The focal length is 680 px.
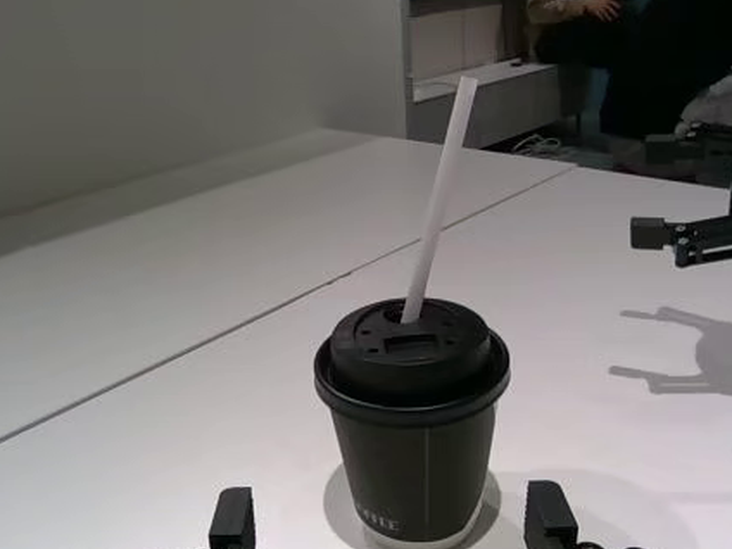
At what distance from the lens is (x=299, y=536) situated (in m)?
0.33

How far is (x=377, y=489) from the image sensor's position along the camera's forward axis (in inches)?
12.03

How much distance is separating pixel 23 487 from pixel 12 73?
0.56 metres

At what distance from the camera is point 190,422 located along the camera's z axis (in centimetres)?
41.2

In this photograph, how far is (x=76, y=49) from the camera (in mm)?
803

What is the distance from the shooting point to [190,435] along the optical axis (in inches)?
15.77

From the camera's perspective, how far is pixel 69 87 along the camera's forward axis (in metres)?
0.81

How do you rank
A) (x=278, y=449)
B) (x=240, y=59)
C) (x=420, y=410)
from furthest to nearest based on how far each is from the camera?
(x=240, y=59), (x=278, y=449), (x=420, y=410)

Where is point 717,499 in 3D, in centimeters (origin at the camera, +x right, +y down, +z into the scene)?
(18.5, 11.8, 35.1)

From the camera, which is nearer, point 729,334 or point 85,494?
point 85,494

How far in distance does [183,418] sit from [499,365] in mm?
211

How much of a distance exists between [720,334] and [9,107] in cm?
75.6

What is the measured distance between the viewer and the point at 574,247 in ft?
2.13

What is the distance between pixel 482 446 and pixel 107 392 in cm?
26.6

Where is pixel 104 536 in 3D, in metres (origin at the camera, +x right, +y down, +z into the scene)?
(-0.132, 0.132, 0.335)

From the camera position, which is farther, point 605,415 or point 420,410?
point 605,415

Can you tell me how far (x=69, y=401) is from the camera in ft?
1.45

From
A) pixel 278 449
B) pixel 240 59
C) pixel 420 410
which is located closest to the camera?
pixel 420 410

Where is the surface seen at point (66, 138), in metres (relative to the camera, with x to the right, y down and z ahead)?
(-0.361, -0.163, 0.822)

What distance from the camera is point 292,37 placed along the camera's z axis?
3.391 ft

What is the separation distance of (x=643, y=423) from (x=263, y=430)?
0.23 metres

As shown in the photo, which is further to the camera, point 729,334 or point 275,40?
point 275,40

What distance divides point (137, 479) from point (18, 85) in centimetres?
58.0
